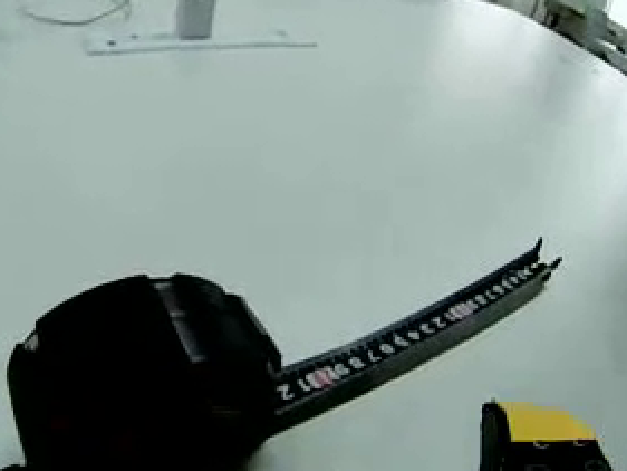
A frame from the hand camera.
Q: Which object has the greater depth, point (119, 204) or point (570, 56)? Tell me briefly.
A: Between point (119, 204) and point (570, 56), the more distant from the lens is point (570, 56).
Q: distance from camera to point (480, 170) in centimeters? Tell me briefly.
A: Along the camera's viewing axis, point (480, 170) is 42.5 centimeters out.
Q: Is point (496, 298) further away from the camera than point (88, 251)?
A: yes
